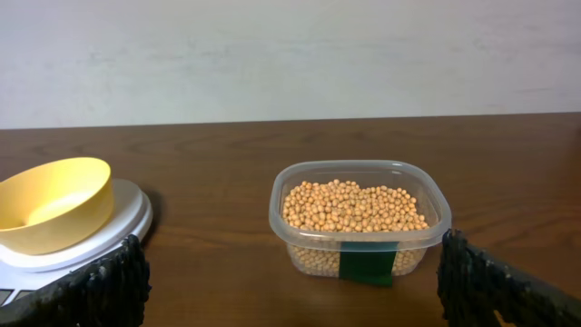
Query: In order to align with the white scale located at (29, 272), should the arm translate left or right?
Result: left
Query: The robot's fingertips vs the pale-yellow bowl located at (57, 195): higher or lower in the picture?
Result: lower
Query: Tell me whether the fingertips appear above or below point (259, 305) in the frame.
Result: above
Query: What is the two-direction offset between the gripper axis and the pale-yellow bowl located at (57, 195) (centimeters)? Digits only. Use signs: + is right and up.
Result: (-26.6, -10.3)
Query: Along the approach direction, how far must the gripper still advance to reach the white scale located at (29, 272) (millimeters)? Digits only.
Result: 132
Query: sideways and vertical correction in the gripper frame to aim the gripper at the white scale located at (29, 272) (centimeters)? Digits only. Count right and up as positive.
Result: (-24.2, -13.6)
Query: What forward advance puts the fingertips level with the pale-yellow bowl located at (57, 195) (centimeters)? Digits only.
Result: 21.5
